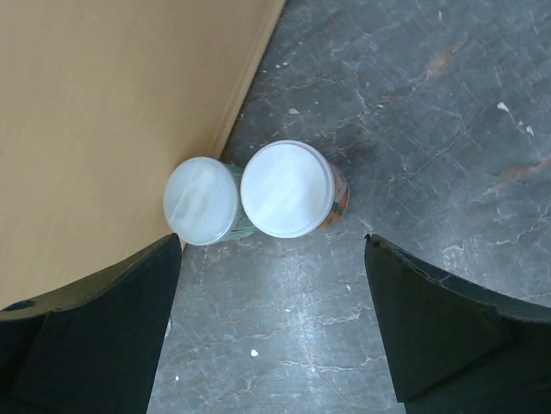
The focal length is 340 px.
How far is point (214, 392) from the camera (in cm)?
32.9
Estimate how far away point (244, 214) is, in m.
0.262
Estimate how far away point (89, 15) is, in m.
0.163
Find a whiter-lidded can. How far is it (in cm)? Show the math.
Position in the image: (286, 189)
Opposite edges: (250, 220), (326, 160)
Span in the image = √((326 - 250)² + (220 - 160)²) = 97 px
Actual span ≈ 6.6 cm
Distance = focal length · actual span / span in the image = 340 · 6.6 / 97 = 23.1 cm
